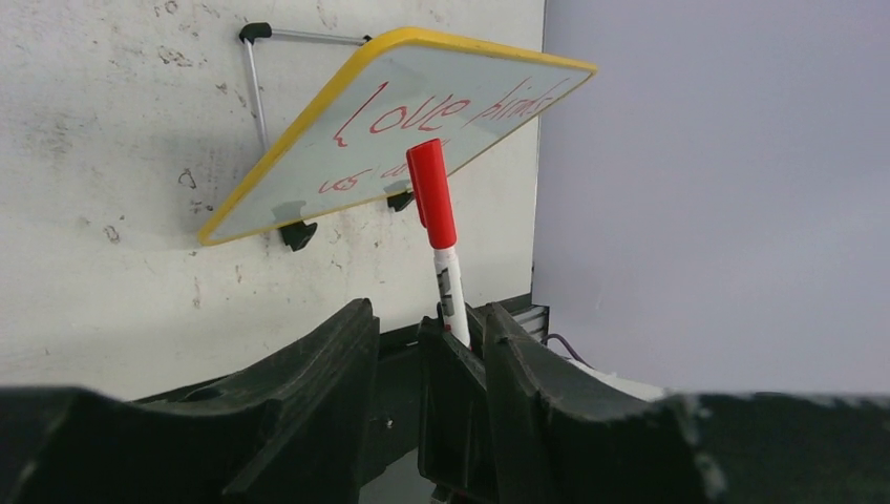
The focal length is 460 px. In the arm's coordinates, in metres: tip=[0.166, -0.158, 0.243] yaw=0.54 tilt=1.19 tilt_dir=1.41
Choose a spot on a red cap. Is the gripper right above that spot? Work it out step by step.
Red cap: pixel (424, 154)
Going straight down, the gripper lands at: (108, 262)
Gap right in the image ≈ 0.008 m
Gap up in the image ≈ 0.051 m
Image right, in the arm's axes = (cos(yaw), sin(yaw)) = (cos(0.54), sin(0.54)) = (0.858, 0.514)
Image up, in the arm's axes = (-sin(yaw), cos(yaw)) = (-0.514, 0.858)
Move = gap right × image right + gap up × image up = 0.008 × (0.858, 0.514) + 0.051 × (-0.514, 0.858) = (-0.019, 0.048) m
Goal = tip + move = (0.166, -0.158) + (-0.019, 0.048) = (0.147, -0.110) m
Distance to move = √((-0.019)² + 0.048²) = 0.052 m
Lined up (within 0.02 m)? 0.052 ≥ 0.02, so no
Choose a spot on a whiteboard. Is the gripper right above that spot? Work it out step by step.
Whiteboard: pixel (427, 84)
Going straight down, the gripper lands at: (108, 262)
Gap right in the image ≈ 0.080 m
Gap up in the image ≈ 0.098 m
Image right, in the arm's axes = (cos(yaw), sin(yaw)) = (cos(0.54), sin(0.54)) = (0.858, 0.514)
Image up, in the arm's axes = (-sin(yaw), cos(yaw)) = (-0.514, 0.858)
Move = gap right × image right + gap up × image up = 0.080 × (0.858, 0.514) + 0.098 × (-0.514, 0.858) = (0.018, 0.125) m
Goal = tip + move = (0.166, -0.158) + (0.018, 0.125) = (0.184, -0.033) m
Distance to move = √(0.018² + 0.125²) = 0.126 m
Lined up (within 0.02 m)? 0.126 ≥ 0.02, so no
